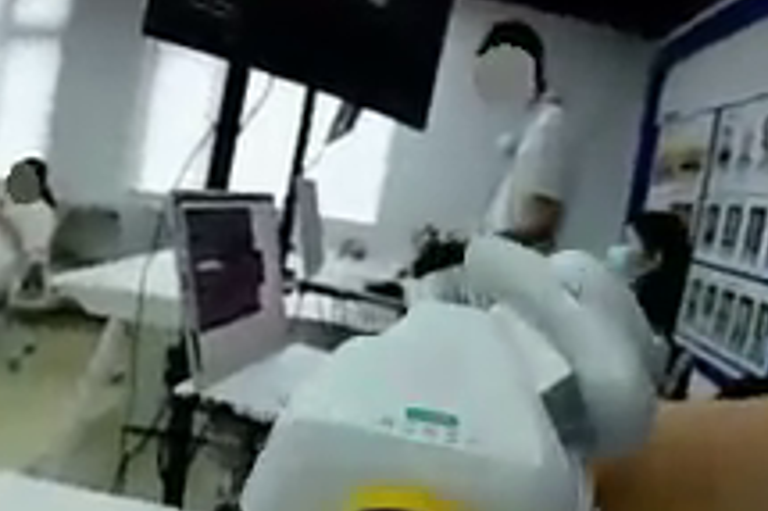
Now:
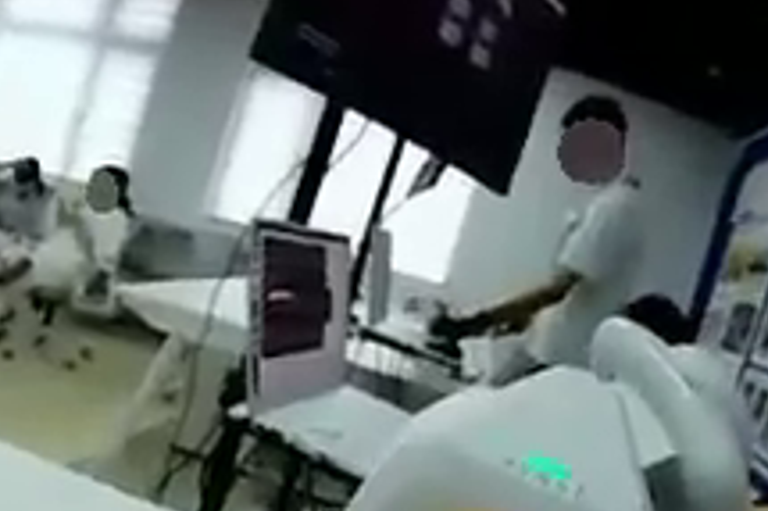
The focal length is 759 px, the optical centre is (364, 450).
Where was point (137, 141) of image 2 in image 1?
[50, 129]
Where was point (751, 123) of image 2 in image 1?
[666, 24]
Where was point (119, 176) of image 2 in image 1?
[38, 167]
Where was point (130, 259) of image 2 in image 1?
[61, 247]
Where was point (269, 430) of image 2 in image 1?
[219, 403]
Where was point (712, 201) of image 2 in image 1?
[636, 106]
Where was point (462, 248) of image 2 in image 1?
[390, 186]
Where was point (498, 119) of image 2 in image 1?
[406, 56]
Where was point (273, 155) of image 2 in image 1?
[185, 124]
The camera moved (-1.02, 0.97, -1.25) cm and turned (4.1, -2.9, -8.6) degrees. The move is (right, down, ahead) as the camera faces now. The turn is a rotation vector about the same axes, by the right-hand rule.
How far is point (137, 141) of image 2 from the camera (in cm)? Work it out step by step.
Match in image 1: (50, 129)
Lens distortion: too large to triangulate
Depth ≈ 478.7 cm
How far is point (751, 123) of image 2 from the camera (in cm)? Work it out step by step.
Match in image 1: (666, 24)
Lens distortion: too large to triangulate
Depth ≈ 402.1 cm
